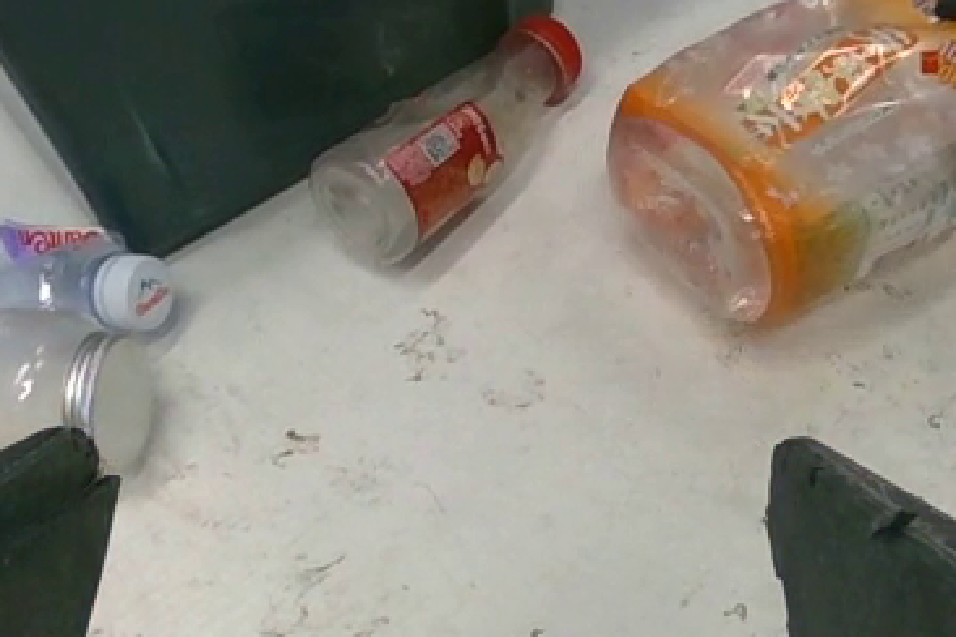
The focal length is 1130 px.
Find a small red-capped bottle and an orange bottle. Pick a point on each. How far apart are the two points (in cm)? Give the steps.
Small red-capped bottle: pixel (424, 163), depth ~ 47.2 cm
Orange bottle: pixel (818, 137), depth ~ 42.7 cm
Gap across the image ~ 15.1 cm
Depth gap = 47.2 - 42.7 = 4.5 cm
Distance = sqrt(gap across the image**2 + depth gap**2) = sqrt(15.1**2 + 4.5**2) = 15.8 cm
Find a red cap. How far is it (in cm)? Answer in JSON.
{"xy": [541, 27], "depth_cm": 53.9}
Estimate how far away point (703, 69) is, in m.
0.46
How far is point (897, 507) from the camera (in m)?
0.11
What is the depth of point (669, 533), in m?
0.42
